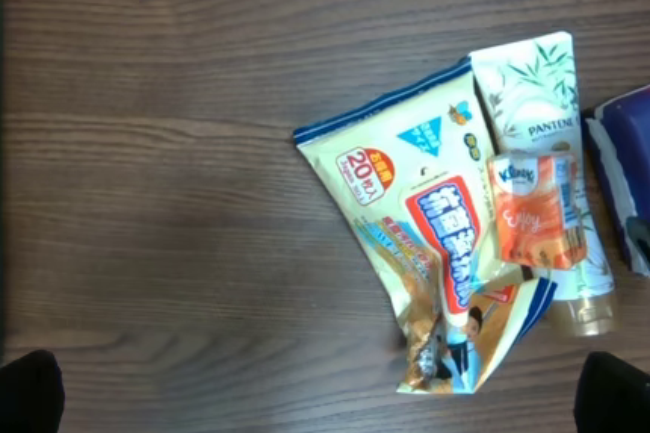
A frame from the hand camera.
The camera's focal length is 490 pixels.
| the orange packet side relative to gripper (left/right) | right |
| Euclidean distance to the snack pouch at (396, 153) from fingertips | 25.4 centimeters |
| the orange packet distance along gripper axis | 21.7 centimeters |
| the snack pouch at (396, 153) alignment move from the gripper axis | 5.9 centimeters right and 4.3 centimeters down |
